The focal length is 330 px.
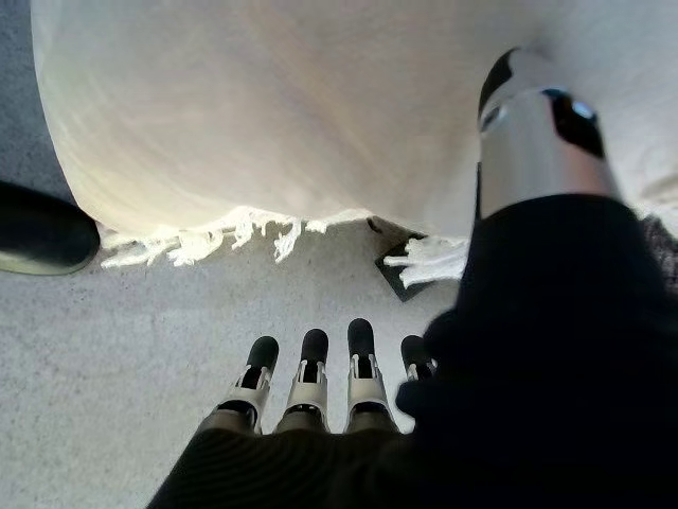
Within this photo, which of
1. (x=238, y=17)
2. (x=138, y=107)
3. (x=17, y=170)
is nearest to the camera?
(x=238, y=17)

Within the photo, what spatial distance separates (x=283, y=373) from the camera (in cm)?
37.5

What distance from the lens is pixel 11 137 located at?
0.250m

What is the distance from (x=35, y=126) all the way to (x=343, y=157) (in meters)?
0.291

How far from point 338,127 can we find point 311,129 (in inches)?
0.44

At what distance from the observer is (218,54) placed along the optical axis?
4.52 inches

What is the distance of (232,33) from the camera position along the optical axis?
0.106 meters

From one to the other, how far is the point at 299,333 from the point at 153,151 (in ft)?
0.883

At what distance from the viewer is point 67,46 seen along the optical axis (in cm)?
14.2

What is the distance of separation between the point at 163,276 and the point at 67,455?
17.0 cm

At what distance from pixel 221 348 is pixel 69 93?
0.825 feet

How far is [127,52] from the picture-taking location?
0.432 feet

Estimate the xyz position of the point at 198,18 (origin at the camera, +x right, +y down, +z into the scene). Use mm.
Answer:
(-46, -80, 107)

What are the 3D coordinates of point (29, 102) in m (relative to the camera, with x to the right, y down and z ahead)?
(-0.244, -0.125, 0.254)

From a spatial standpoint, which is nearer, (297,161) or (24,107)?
(297,161)

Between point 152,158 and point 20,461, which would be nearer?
point 152,158

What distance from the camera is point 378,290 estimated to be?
425mm

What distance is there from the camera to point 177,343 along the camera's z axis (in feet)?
1.039

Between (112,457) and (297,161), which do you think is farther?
(112,457)

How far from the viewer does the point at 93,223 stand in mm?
279

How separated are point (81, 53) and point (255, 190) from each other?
9.5cm

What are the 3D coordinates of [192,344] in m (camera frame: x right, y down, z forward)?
(-0.145, 0.084, 0.324)

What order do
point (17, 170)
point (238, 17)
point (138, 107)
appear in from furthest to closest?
1. point (17, 170)
2. point (138, 107)
3. point (238, 17)
